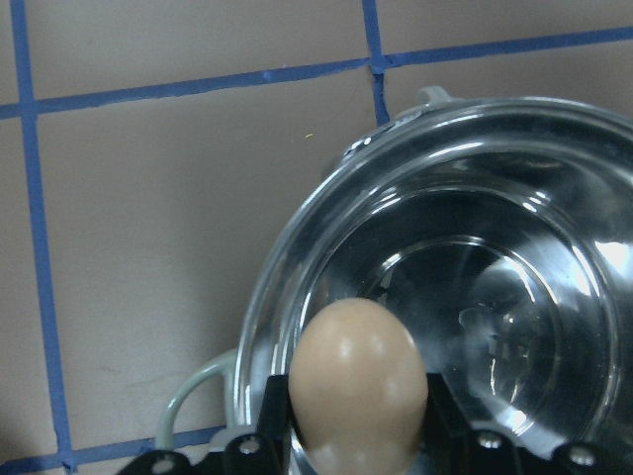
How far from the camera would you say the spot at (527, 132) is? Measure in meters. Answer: around 0.205 meters
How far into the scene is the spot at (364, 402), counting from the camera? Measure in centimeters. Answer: around 13.5 centimeters
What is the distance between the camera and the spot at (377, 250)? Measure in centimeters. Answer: around 27.0 centimeters
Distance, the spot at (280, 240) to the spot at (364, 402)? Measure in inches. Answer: around 2.9 inches
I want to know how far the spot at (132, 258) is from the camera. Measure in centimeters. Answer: around 31.3 centimeters
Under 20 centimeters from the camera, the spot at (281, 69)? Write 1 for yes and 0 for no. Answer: 0
